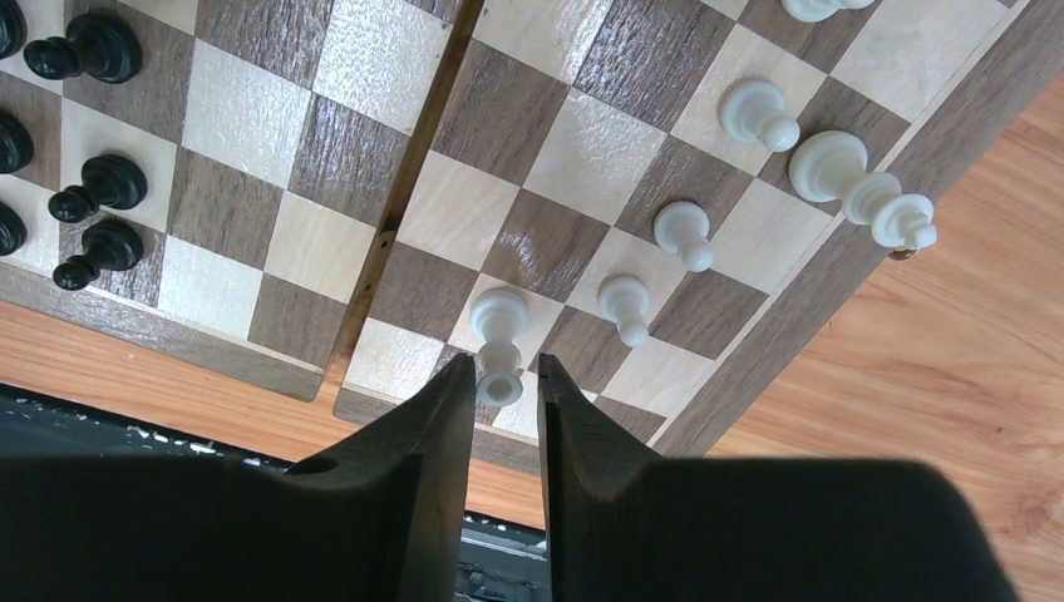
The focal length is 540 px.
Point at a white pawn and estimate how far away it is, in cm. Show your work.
Location: (681, 222)
Opposite edges: (656, 240), (708, 234)
Apparent size = √((708 - 656)² + (240 - 234)²) = 52 px
Physical size ≈ 1.5 cm
Depth = focal length · physical size / apparent size = 540 · 1.5 / 52 = 15.6 cm
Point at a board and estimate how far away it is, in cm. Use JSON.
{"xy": [577, 141], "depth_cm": 14.7}
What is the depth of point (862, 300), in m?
0.208
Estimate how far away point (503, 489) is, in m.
0.268
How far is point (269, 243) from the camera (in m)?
0.165
